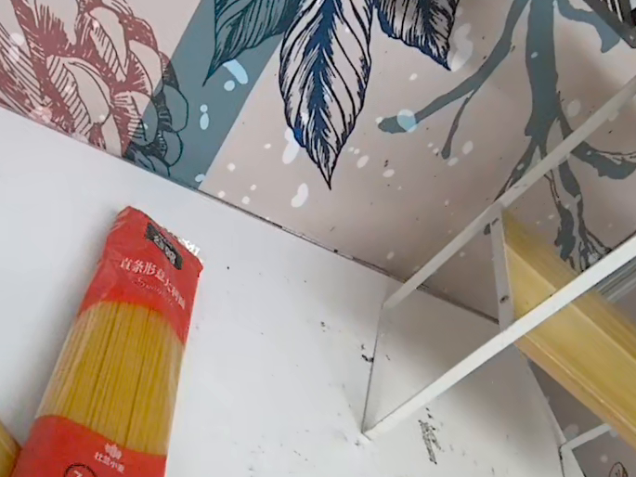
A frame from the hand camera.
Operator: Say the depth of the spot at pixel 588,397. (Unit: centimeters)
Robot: 50.5 cm
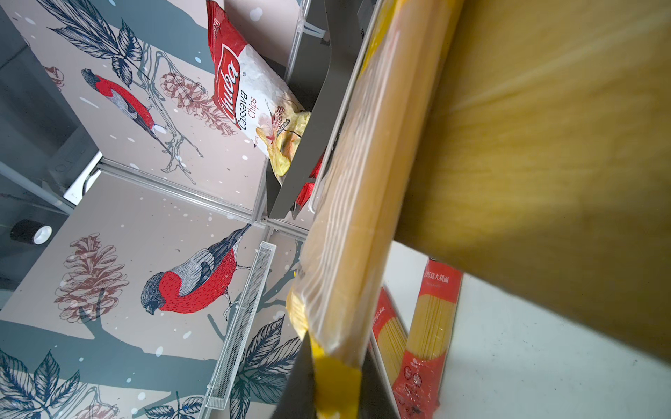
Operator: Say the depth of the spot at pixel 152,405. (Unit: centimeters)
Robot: 66.4 cm
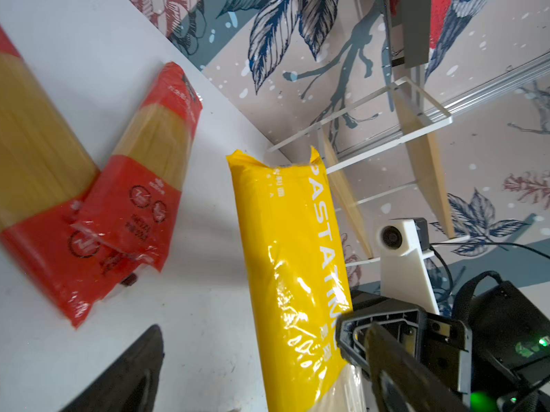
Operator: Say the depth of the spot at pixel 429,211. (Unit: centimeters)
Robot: 72.7 cm
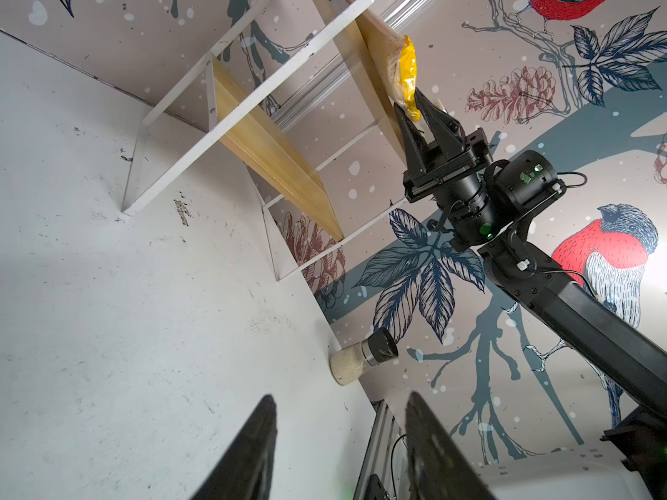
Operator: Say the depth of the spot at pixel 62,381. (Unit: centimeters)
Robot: 22.4 cm
